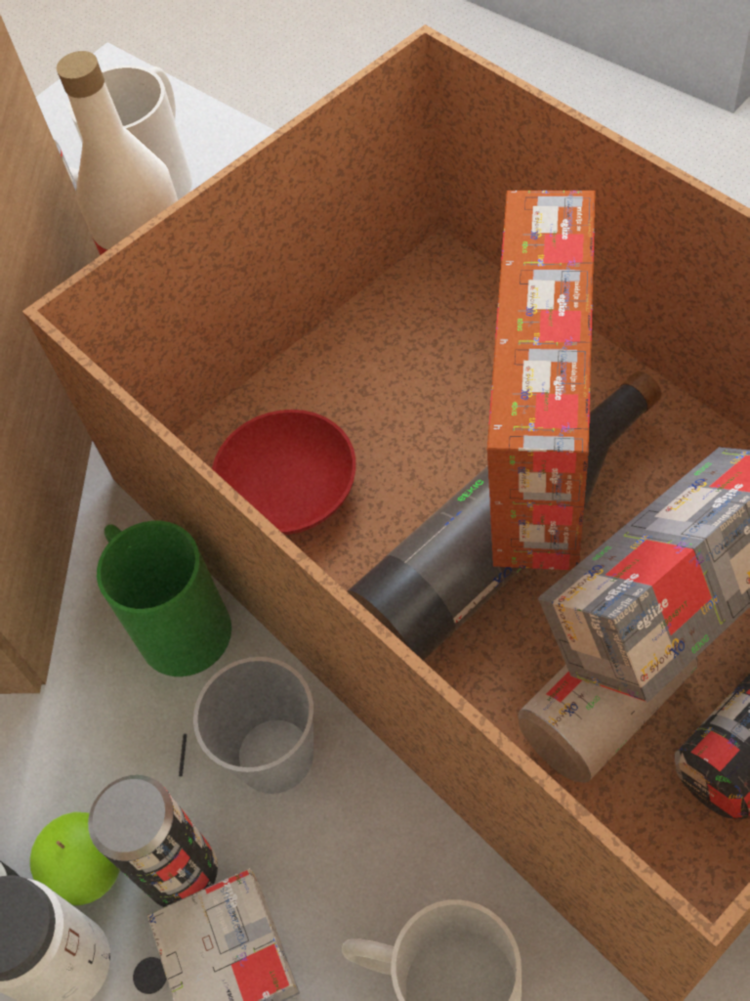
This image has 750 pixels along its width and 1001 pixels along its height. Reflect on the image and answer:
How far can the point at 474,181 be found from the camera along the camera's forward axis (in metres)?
1.034

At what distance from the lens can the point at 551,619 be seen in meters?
0.774

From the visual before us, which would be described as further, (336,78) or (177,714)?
(336,78)

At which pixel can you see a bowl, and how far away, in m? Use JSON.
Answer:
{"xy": [289, 467], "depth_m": 0.997}

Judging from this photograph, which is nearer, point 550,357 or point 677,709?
point 550,357

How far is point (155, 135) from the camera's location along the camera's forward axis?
3.650 feet

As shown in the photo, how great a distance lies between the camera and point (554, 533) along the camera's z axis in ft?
2.609

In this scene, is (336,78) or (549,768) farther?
(336,78)

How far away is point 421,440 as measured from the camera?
1003mm

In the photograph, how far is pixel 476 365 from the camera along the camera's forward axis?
1.039 metres

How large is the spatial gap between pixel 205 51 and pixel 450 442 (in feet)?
6.283

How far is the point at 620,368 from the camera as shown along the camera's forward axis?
1.021 m

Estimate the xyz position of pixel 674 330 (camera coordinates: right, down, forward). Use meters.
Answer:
(0.242, -0.137, 0.956)

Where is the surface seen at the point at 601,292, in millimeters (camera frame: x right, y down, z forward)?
(191, -175, 999)

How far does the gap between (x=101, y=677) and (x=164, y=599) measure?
78 mm

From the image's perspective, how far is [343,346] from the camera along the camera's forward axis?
1.066 metres

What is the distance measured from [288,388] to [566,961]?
1.721 ft

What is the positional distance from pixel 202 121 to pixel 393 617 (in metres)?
0.666
